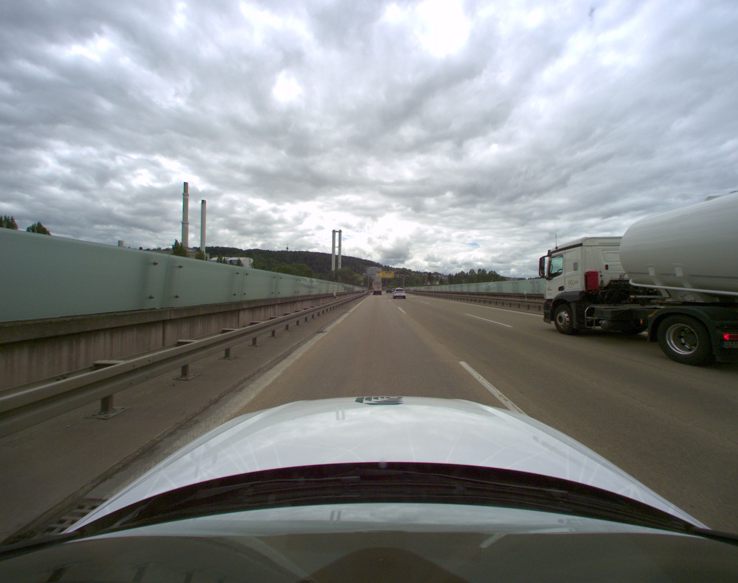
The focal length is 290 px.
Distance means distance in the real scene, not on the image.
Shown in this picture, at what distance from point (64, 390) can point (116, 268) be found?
8.48ft

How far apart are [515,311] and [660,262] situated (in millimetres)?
12808

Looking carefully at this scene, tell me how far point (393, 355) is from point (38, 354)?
18.0 feet

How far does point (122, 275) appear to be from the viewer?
464cm

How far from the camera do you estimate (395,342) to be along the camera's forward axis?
8.17m

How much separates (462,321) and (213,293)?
10.5 meters

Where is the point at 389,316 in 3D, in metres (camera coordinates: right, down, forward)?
(1.19, 1.40, 16.36)

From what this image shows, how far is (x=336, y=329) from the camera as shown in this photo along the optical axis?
11047mm

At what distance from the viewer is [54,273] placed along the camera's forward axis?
3648 millimetres

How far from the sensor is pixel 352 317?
51.5 feet

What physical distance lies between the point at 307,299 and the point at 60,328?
41.3 feet

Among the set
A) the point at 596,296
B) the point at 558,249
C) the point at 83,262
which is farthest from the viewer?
the point at 558,249

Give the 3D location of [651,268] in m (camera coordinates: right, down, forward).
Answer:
(6.65, -0.53, 6.63)

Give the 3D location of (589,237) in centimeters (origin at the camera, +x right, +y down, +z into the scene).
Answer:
(645, -155, 825)

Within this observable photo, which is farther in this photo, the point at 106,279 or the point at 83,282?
the point at 106,279

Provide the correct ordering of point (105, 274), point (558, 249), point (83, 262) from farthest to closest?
point (558, 249) → point (105, 274) → point (83, 262)

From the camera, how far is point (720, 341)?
16.9 feet

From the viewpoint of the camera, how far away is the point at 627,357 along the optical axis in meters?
6.10

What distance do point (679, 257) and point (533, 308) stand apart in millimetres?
15035

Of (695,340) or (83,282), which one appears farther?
(695,340)

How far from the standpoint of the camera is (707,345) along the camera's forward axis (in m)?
5.41

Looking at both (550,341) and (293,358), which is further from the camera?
(550,341)

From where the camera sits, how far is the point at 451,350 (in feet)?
23.1
